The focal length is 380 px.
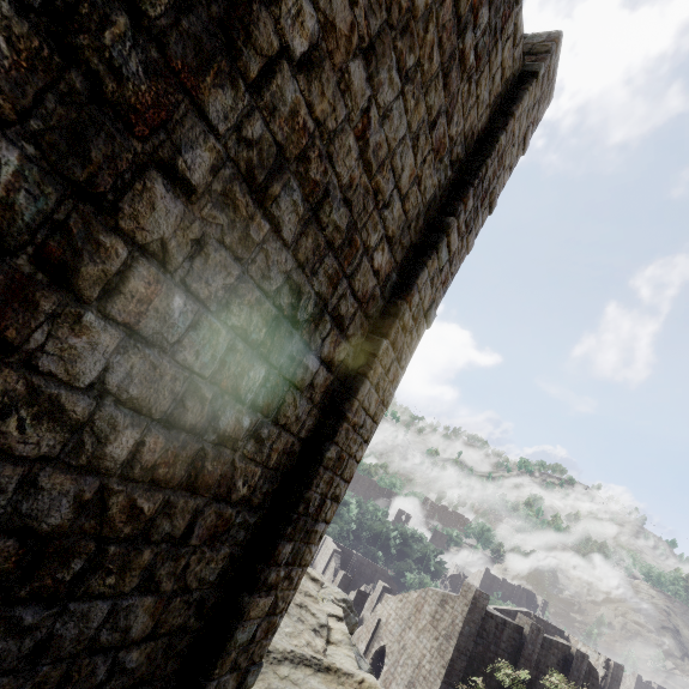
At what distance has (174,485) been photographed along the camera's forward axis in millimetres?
3289

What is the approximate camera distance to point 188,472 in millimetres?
3389

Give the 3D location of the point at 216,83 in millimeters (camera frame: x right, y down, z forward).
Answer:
(-859, -1735, 2566)

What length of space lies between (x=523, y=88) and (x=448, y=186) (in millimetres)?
2637

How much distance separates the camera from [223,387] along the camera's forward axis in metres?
3.45

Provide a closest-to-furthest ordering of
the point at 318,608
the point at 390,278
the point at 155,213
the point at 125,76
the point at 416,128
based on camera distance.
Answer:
the point at 125,76 < the point at 155,213 < the point at 416,128 < the point at 390,278 < the point at 318,608

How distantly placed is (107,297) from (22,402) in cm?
76

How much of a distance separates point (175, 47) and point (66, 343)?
1878 mm

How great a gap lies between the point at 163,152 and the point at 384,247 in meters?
3.27

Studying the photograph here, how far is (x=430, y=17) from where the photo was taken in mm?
4389

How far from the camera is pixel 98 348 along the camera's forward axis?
241 centimetres

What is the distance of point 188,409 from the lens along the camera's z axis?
318cm

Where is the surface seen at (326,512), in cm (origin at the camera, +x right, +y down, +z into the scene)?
(-28, 246, 554)

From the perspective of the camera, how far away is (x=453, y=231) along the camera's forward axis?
624 cm

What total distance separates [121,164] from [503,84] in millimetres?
6896

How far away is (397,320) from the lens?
5.65 meters

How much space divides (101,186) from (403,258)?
4302mm

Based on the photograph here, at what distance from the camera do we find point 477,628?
25604 mm

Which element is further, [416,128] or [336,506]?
[336,506]

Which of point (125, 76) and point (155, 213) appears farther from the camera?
point (155, 213)

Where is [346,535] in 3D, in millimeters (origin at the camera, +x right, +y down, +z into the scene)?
(231, 29335, 58280)

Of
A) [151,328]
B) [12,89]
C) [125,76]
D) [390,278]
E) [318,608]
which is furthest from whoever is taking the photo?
[318,608]
